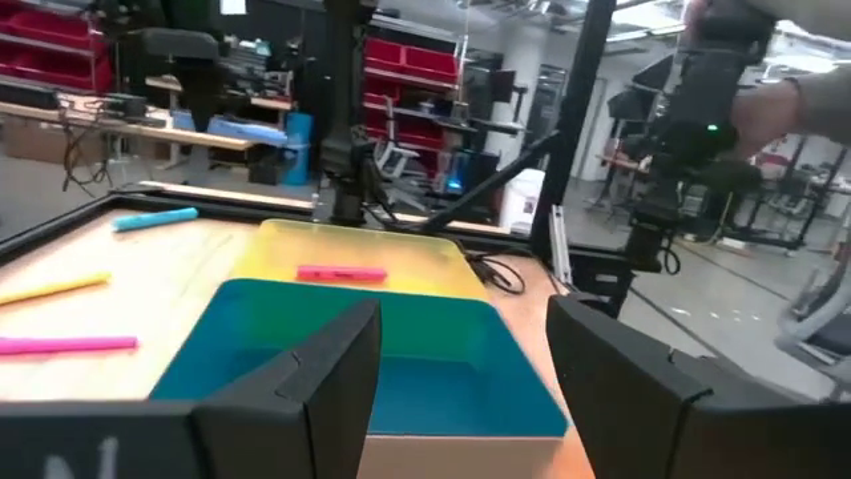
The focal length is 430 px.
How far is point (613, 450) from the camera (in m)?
0.077
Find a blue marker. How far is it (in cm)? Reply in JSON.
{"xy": [137, 221], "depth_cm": 61.1}
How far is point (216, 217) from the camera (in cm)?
71.5
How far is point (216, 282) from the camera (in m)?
0.513
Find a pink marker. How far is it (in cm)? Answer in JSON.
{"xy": [335, 272], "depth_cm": 55.8}
